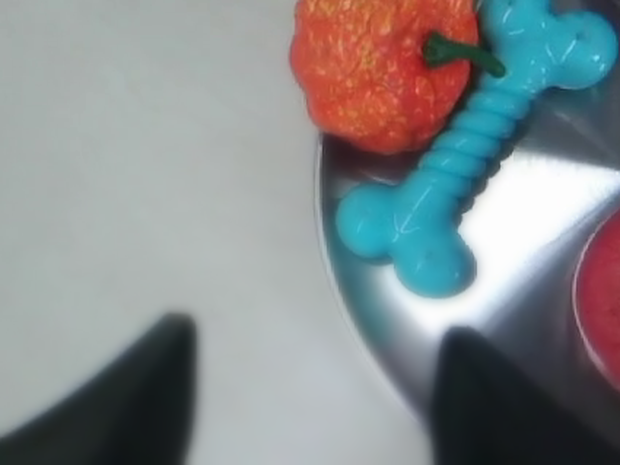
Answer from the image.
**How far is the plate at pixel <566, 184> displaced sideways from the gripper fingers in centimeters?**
My estimate is 10.5 centimetres right.

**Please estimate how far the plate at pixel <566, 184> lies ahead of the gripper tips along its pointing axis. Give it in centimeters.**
Close to 16.8 centimetres.

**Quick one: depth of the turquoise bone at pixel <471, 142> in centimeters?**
27.1 centimetres.

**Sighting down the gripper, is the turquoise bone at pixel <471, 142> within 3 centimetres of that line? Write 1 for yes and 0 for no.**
0

